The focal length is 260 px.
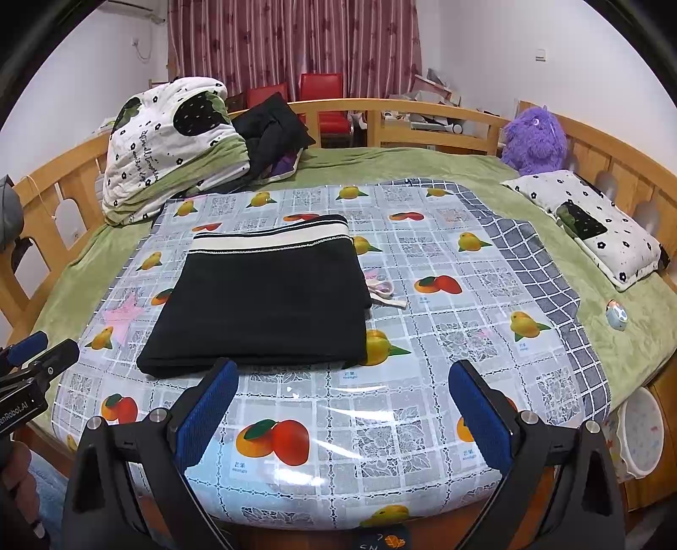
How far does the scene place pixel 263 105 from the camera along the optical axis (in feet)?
2.607

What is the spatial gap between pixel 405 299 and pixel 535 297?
0.252 m

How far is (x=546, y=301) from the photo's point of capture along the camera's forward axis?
0.367 metres

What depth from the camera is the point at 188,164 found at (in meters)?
0.647

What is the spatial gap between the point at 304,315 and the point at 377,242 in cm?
25.8

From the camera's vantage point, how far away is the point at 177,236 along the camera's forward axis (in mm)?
555

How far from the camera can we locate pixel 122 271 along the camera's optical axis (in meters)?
0.481

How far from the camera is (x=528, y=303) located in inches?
14.52

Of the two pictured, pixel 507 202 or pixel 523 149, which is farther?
pixel 523 149

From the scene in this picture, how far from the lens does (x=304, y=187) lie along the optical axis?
2.481 feet

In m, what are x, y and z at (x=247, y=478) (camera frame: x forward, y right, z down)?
(0.206, -0.100, 0.200)

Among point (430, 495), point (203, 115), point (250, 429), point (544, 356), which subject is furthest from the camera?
point (203, 115)

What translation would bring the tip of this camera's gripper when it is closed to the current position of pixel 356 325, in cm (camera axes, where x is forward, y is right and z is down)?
(19.1, 1.5, 1.1)

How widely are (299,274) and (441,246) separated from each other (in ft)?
0.994

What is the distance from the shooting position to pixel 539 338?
1.010ft

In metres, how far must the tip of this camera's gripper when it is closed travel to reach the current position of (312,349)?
0.175

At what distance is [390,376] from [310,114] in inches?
42.89

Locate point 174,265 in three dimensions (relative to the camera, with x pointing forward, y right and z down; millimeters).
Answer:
(487, -371, -50)

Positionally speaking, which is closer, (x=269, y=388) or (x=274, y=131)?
(x=269, y=388)

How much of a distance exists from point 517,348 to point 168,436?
15.35 inches

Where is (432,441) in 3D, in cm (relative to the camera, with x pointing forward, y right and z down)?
(23.6, 9.6, 16.6)

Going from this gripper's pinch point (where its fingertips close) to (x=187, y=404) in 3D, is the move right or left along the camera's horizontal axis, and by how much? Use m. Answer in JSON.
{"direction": "left", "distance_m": 0.055}

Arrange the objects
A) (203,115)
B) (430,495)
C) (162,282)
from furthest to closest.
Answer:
(203,115)
(162,282)
(430,495)

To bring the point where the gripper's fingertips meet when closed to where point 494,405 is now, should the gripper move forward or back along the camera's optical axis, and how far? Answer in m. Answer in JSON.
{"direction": "back", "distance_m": 0.057}

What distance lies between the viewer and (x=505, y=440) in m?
0.058

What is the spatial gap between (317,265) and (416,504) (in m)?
0.336

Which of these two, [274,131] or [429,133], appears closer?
[274,131]
